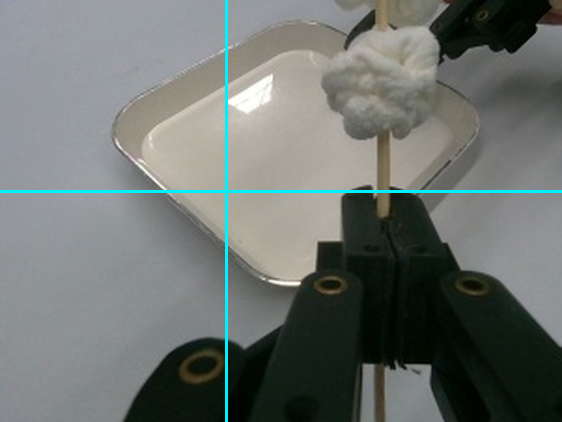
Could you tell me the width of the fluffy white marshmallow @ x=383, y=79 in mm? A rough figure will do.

28 mm

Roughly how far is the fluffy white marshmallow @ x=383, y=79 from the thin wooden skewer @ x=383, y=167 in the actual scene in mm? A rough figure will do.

21 mm

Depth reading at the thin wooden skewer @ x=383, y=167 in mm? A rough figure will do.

97 mm

